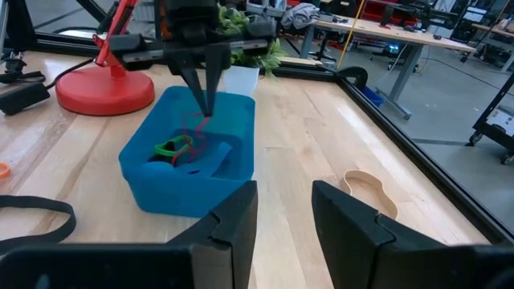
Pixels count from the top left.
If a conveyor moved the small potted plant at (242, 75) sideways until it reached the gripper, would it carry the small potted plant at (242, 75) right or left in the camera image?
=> right
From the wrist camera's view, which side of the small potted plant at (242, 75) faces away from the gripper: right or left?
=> left
